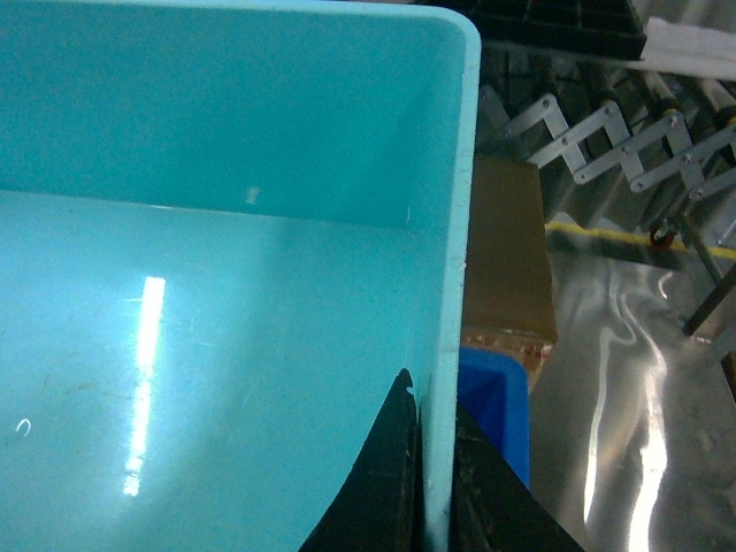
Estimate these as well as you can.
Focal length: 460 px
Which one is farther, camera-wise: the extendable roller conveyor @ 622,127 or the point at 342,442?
the extendable roller conveyor @ 622,127
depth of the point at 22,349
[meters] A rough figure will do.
around 0.18m
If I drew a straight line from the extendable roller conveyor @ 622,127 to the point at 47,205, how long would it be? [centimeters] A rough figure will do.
around 90cm
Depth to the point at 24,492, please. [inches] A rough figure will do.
around 6in
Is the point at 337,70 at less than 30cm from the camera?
yep
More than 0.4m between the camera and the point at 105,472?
nope
